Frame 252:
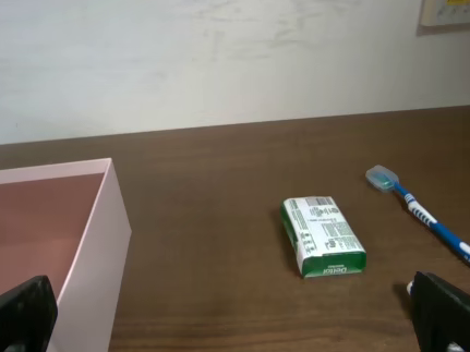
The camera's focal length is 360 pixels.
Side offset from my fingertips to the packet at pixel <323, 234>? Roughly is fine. 89mm to the right.
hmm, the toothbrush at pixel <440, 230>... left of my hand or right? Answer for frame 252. Right.
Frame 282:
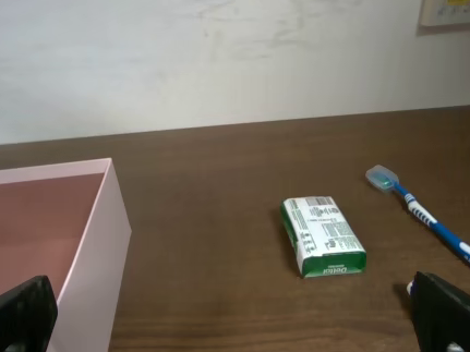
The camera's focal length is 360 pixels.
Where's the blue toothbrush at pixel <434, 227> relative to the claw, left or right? Right.
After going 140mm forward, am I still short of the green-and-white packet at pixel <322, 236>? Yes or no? Yes.
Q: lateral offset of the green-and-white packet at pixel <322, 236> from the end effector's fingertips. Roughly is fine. 88mm to the right.
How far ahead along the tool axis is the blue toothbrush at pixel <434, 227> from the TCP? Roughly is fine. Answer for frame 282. 219mm.
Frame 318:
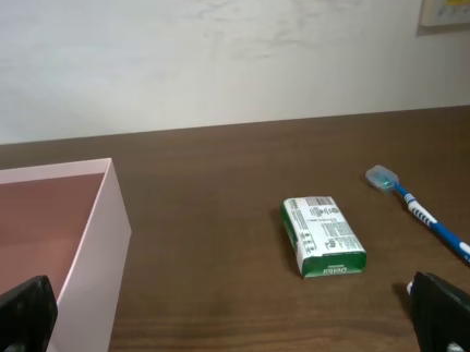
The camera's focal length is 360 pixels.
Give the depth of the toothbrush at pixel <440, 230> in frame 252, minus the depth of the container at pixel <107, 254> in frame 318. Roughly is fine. 46mm.
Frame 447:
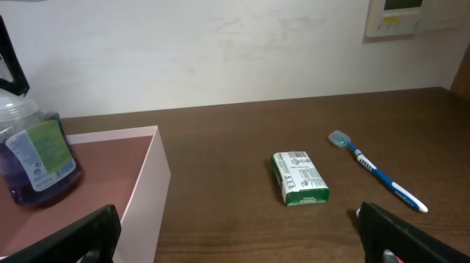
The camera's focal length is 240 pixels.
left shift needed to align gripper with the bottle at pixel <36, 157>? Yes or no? Yes.
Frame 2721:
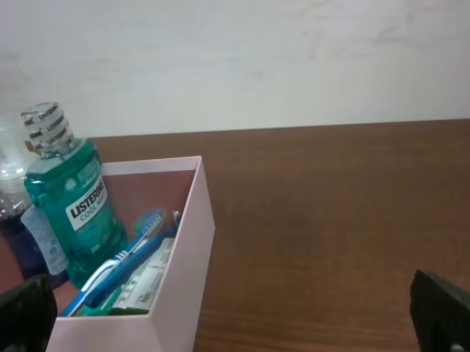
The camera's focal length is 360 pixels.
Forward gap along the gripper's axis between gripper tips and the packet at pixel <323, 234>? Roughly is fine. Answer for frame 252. 194mm.
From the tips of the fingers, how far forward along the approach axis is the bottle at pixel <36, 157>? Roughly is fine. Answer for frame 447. 158mm.
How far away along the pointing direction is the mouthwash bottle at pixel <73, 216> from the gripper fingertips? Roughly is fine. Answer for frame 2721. 187mm.
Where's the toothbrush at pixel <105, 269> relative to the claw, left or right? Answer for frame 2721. Left.
